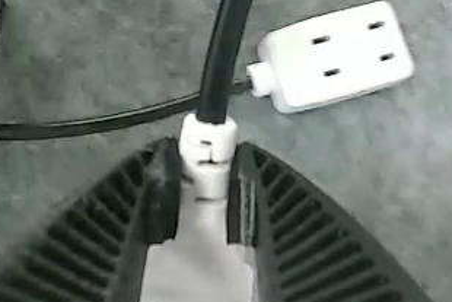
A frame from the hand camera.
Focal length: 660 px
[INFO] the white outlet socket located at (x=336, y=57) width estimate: 0.031 m
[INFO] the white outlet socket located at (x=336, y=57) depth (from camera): 0.229 m
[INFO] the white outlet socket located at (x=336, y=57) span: 0.057 m
